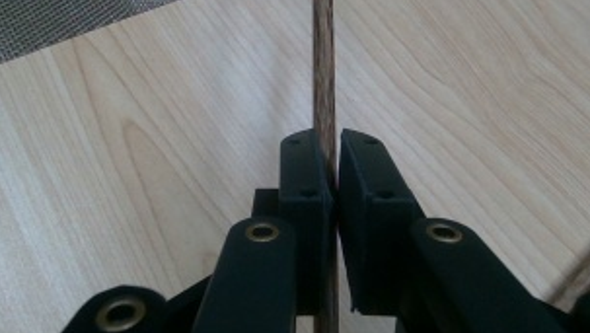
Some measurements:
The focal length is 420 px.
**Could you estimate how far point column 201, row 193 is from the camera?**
0.153 m

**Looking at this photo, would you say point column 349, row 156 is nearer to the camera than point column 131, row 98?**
yes

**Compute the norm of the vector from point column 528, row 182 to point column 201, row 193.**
0.137 m

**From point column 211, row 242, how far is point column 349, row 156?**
0.071 m

